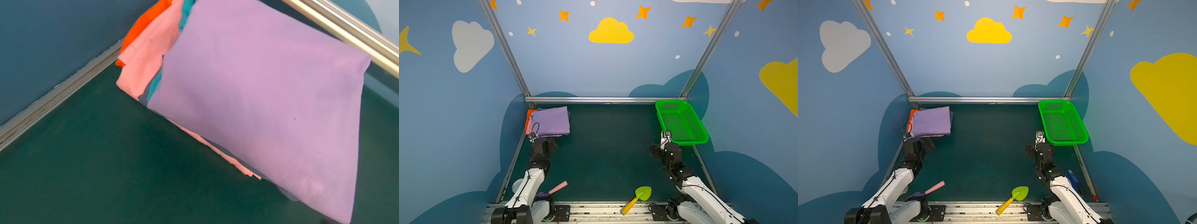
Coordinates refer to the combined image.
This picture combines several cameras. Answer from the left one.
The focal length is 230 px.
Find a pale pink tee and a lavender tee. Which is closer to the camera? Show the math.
Pale pink tee: pixel (150, 52), depth ≈ 28.0 cm
Lavender tee: pixel (259, 102), depth ≈ 21.3 cm
Compare the depths: 21.3 < 28.0
Answer: lavender tee
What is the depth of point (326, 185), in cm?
21.0
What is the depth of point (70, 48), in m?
0.30
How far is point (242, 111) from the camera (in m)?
0.21
